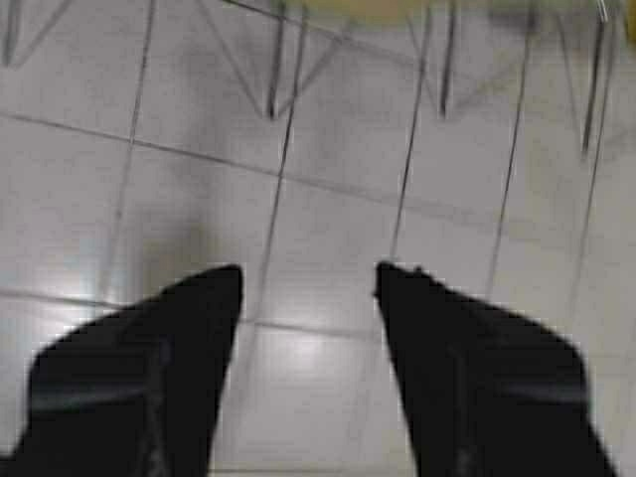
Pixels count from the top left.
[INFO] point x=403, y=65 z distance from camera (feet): 4
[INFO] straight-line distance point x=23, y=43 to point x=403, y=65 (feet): 2
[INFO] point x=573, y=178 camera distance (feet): 5
